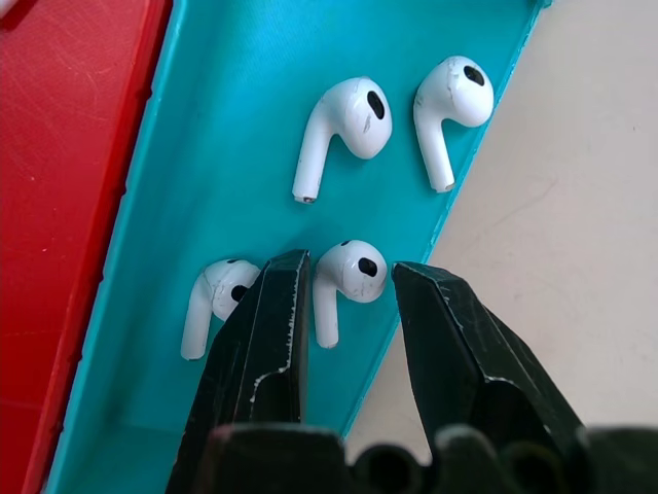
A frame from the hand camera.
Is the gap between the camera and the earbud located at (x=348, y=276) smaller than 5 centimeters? no
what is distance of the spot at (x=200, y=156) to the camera It's about 9.6 centimeters away.
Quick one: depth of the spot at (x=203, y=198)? It's roughly 10.0 centimeters from the lens.
